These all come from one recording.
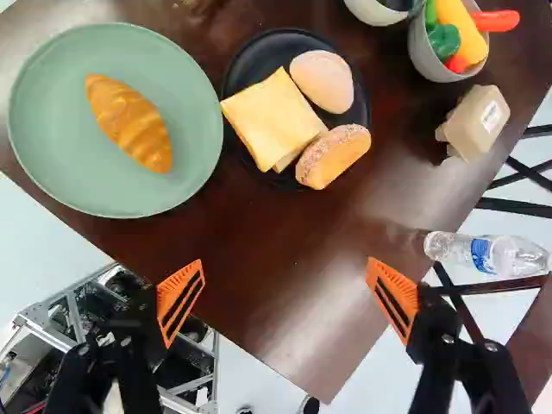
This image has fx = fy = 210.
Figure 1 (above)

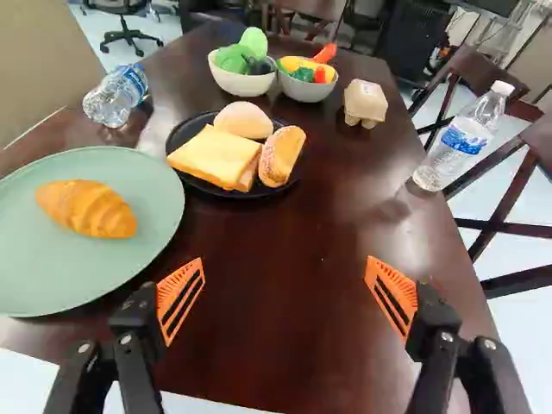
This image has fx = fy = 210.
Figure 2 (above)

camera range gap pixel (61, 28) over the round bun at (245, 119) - 12.4 centimeters
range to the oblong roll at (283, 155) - 32.5 centimeters
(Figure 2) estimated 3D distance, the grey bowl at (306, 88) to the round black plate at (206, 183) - 36.0 centimeters
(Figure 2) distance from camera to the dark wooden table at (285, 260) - 28.4 centimeters
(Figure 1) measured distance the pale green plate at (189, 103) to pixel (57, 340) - 59.1 centimeters
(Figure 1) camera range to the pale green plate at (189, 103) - 29.7 centimeters
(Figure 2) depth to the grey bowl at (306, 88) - 50.2 centimeters
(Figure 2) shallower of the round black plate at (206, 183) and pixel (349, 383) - pixel (349, 383)
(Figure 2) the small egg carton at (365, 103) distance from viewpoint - 48.5 centimeters
